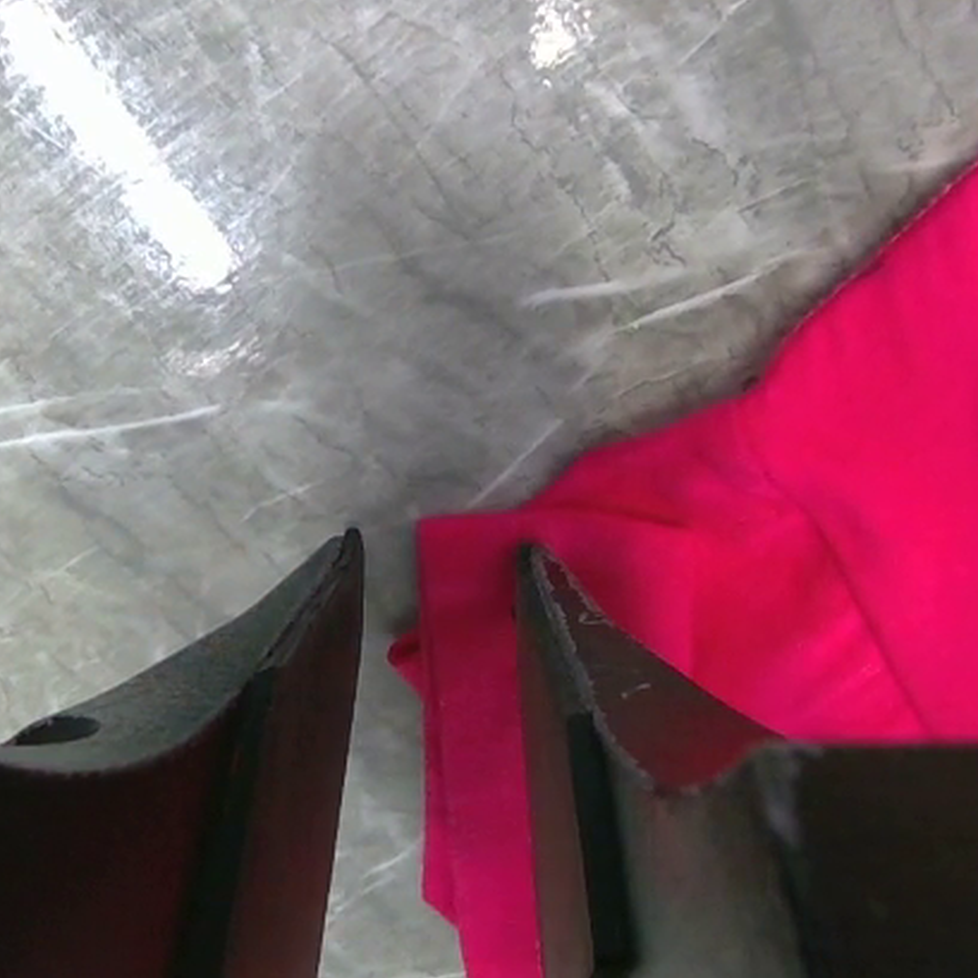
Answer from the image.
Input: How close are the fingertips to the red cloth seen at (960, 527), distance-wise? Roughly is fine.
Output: 84 millimetres
